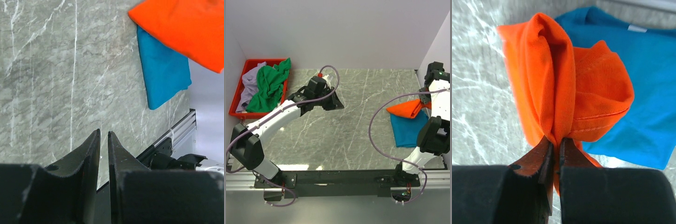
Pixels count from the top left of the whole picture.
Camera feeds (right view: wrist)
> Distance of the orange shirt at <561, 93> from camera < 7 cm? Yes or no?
no
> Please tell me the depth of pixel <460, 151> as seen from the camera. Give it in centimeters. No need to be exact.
41 cm
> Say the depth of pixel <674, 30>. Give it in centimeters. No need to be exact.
25 cm
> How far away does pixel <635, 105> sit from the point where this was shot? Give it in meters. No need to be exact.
0.28 m
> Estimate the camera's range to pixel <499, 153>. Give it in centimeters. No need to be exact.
39 cm
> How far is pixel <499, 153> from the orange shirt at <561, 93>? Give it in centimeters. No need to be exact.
31 cm
